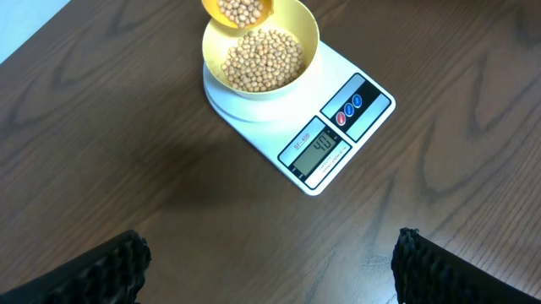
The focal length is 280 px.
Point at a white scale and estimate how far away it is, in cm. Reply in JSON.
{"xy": [308, 127], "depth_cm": 31.3}
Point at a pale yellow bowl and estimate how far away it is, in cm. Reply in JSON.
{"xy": [292, 19], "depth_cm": 30.5}
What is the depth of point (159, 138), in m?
0.351
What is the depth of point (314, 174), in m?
0.304
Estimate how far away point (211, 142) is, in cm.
34.3
